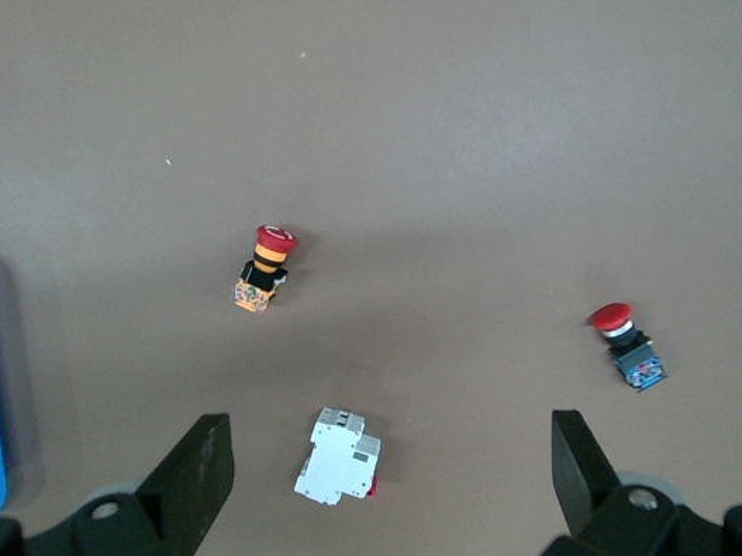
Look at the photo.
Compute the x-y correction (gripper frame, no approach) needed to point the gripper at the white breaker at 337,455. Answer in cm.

Go 7 centimetres to the left and 20 centimetres down.

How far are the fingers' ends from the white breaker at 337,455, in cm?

Around 39 centimetres to the white breaker at 337,455.

